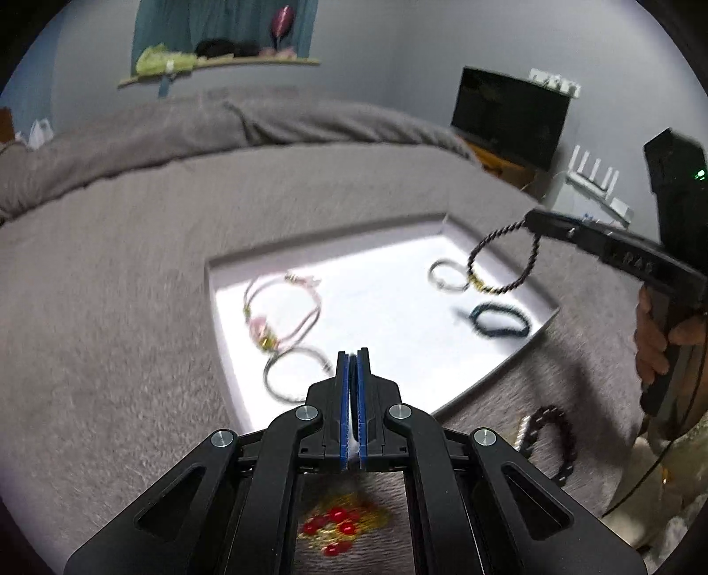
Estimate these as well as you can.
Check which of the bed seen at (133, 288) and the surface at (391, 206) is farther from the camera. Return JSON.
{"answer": "surface at (391, 206)"}

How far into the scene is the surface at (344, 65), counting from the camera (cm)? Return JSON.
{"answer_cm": 172.5}

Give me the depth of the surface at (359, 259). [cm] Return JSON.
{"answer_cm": 28.6}

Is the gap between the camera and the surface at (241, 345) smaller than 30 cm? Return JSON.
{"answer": true}

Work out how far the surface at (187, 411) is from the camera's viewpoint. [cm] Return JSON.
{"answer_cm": 14.8}

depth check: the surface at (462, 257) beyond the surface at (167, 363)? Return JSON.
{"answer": true}

